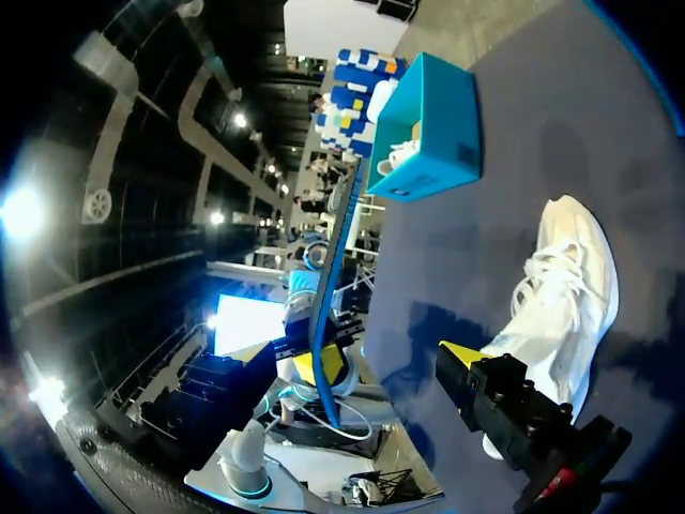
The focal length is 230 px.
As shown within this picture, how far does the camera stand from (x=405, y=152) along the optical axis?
19.15 inches

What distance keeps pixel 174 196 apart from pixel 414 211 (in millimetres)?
5849

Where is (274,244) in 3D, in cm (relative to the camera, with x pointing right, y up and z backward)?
(-264.9, 59.8, -687.3)

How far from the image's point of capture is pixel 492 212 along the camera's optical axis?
339 mm

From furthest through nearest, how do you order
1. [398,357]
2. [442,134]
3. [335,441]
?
[335,441] → [398,357] → [442,134]

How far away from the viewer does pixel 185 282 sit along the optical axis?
4.770 meters

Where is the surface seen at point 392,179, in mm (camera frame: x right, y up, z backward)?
(82, 197, -500)

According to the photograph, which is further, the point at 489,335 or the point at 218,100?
the point at 218,100

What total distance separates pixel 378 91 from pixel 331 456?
398.7 cm

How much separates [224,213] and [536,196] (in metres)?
7.332

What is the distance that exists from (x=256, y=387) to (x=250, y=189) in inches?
319.16

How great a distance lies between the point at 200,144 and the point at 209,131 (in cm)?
46.7

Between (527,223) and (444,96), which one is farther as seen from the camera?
(444,96)

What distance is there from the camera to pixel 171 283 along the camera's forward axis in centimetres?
426.1

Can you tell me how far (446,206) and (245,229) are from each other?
7.343 metres

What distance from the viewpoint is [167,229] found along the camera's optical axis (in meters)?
3.933

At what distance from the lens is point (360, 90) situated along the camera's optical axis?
2.990 meters

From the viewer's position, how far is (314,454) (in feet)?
6.893

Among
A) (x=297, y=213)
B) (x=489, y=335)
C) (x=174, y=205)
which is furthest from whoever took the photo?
(x=297, y=213)

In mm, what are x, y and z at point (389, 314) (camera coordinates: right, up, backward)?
(110, -177, -764)

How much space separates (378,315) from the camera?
34.11 inches

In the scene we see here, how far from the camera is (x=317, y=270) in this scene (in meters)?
3.314

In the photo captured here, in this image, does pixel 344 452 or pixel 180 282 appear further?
pixel 180 282
